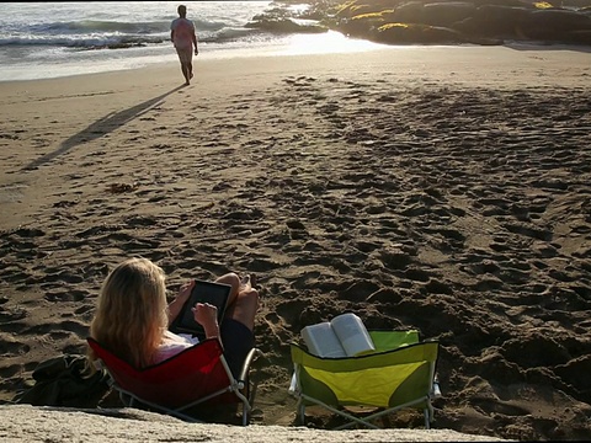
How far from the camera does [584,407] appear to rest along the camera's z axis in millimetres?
3126

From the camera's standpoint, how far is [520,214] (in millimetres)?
5526

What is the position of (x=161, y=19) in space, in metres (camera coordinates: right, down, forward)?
(-4.57, -6.93, 23.76)

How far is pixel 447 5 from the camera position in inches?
921

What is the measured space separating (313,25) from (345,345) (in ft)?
79.3

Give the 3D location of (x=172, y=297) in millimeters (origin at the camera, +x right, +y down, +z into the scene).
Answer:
(-764, 472, 4332)

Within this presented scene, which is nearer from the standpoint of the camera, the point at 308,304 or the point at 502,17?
the point at 308,304

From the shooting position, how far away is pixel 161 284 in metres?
2.98

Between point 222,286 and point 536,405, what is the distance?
65.1 inches

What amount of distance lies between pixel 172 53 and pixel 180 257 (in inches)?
499

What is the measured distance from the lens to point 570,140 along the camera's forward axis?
7.25 metres

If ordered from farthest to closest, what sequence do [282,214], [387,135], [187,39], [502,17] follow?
[502,17], [187,39], [387,135], [282,214]

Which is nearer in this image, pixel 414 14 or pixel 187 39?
pixel 187 39

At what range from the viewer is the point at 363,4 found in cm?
3041

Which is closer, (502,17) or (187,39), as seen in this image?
(187,39)

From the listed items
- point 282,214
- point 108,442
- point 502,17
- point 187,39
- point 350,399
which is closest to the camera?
point 108,442

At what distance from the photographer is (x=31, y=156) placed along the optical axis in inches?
218

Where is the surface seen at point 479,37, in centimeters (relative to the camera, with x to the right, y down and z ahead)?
(556, -556, 2084)

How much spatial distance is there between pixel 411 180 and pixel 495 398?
333 centimetres

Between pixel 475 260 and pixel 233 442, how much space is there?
2907mm

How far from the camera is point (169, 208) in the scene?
5.84m

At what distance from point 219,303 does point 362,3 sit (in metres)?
29.3

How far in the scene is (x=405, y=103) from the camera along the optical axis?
957 cm
